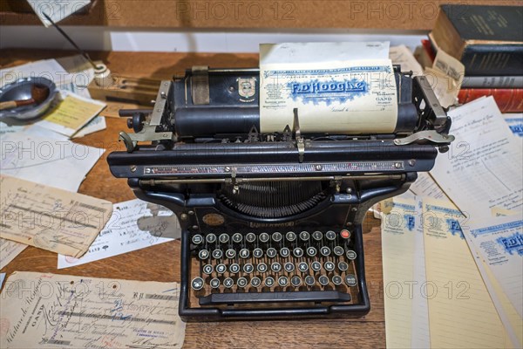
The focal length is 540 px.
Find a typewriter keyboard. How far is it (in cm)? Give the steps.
Pixel: (272, 266)
Opposite edges: (193, 268), (352, 266)
Span in the image = √((352 − 193)² + (268 − 266)²) = 159 px
Physical span ≈ 19.1 cm
Depth = focal length × physical span / span in the image = 540 × 19.1 / 159 = 64.9 cm
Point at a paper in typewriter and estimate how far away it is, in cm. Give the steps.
Pixel: (328, 88)
Opposite edges: (260, 83), (396, 92)
Span in the image = √((396 − 260)² + (92 − 83)²) = 136 px
Physical span ≈ 15.7 cm
Depth = focal length × physical span / span in the image = 540 × 15.7 / 136 = 62.3 cm
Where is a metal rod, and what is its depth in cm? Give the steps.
Pixel: (71, 41)
Opposite edges: (42, 12), (97, 69)
Span in the image = √((97 − 42)² + (69 − 12)²) = 79 px
Physical span ≈ 12.8 cm
Depth = focal length × physical span / span in the image = 540 × 12.8 / 79 = 87.5 cm
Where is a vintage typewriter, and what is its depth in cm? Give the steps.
Pixel: (270, 192)
Opposite edges: (113, 174), (430, 168)
Span in the image = √((430 − 113)² + (174 − 168)²) = 317 px
Physical span ≈ 36.8 cm
Depth = focal length × physical span / span in the image = 540 × 36.8 / 317 = 62.7 cm
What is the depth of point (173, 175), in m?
0.570
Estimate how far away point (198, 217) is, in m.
0.632
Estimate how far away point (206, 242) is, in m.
0.652
